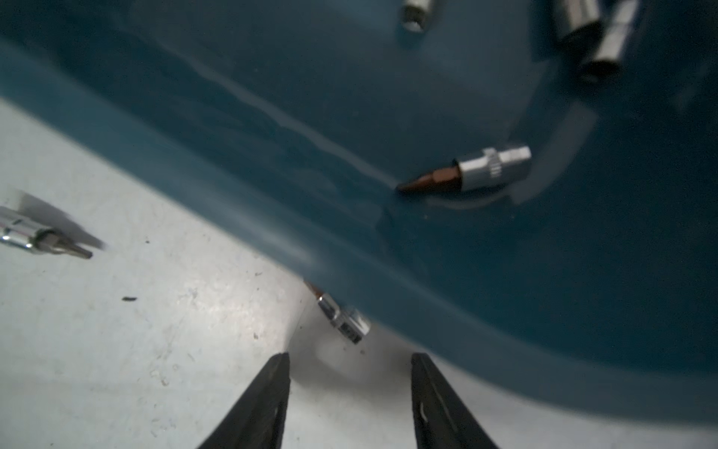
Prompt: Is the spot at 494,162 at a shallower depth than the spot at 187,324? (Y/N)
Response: Y

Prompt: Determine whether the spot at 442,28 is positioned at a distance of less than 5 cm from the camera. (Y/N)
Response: N

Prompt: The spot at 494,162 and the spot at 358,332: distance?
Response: Around 7.1 cm

